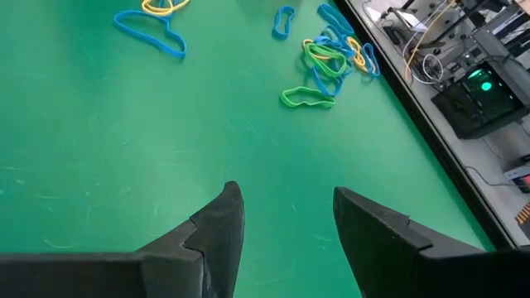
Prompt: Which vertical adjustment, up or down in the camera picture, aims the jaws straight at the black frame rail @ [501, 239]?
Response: Down

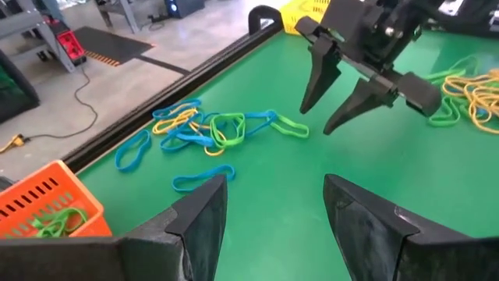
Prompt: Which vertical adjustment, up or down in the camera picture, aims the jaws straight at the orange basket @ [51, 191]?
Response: Down

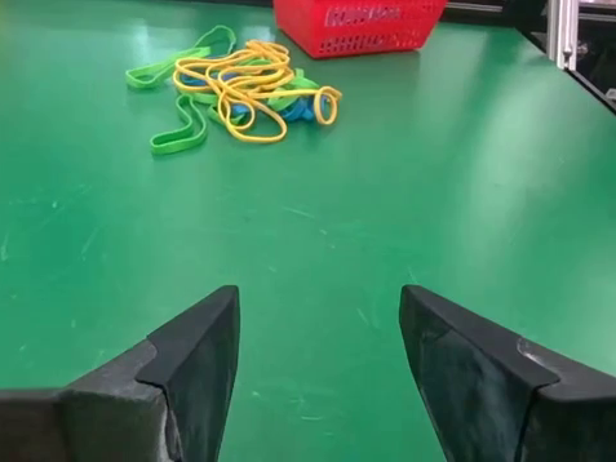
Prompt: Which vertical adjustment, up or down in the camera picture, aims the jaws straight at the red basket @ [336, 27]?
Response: Up

